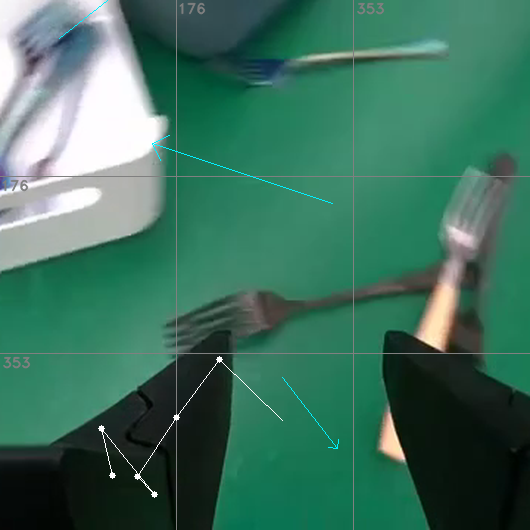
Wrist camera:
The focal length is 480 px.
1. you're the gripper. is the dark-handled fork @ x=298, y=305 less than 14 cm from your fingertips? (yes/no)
no
